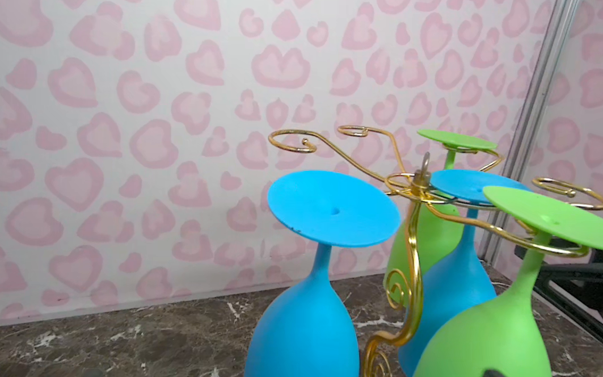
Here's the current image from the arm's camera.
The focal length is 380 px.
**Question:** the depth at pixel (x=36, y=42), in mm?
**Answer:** ~467 millimeters

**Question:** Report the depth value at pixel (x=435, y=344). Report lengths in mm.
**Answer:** ~264 millimeters

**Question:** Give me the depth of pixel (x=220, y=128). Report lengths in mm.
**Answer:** ~607 millimeters

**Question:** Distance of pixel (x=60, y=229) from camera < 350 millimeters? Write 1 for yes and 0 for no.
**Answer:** 0

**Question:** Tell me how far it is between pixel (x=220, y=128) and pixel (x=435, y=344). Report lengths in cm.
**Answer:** ~45.1 centimeters

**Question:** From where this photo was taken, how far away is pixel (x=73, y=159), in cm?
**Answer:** ~53.1 centimeters

